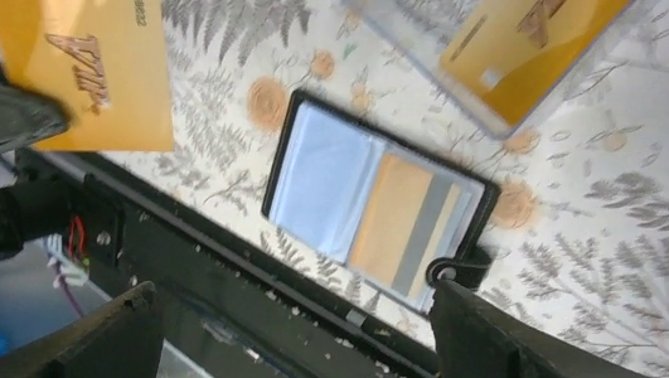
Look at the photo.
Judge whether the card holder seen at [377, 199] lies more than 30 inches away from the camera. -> no
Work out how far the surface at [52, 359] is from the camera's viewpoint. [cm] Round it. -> 8
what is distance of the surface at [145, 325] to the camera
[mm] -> 124
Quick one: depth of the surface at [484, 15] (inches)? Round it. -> 11
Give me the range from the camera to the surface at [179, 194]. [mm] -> 483
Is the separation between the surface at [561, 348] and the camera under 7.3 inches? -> yes
